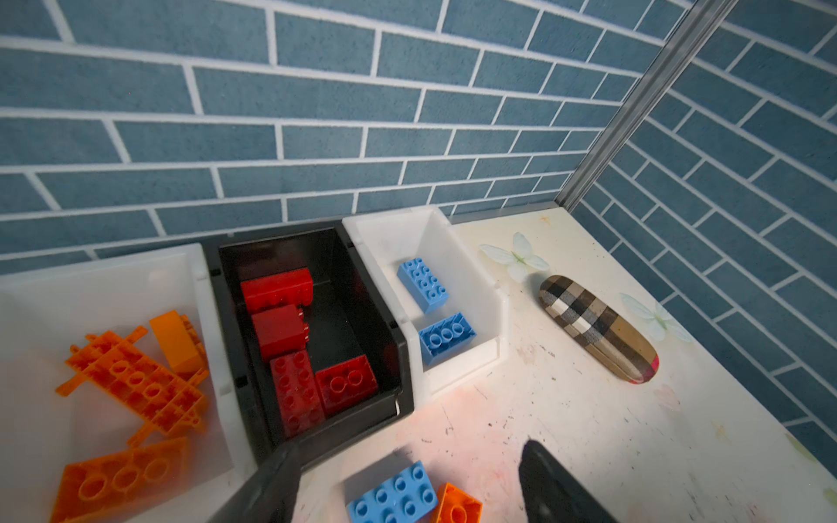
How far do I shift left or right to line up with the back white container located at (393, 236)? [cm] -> 1.8 centimetres left
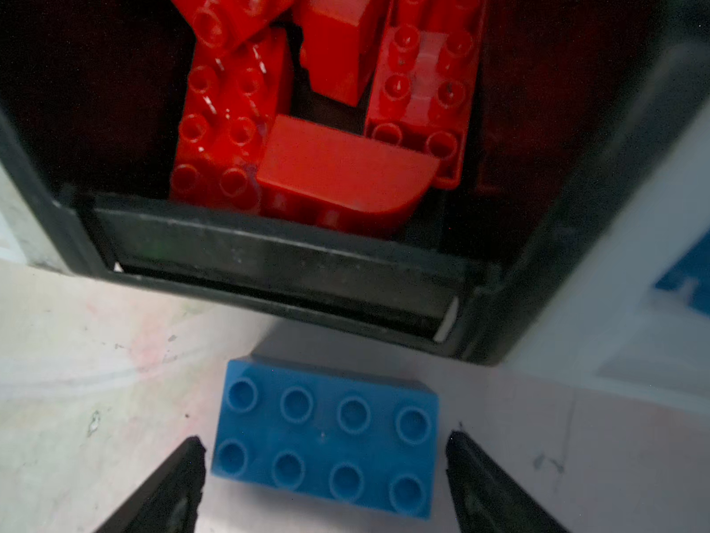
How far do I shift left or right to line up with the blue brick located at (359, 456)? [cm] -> 1.1 centimetres right
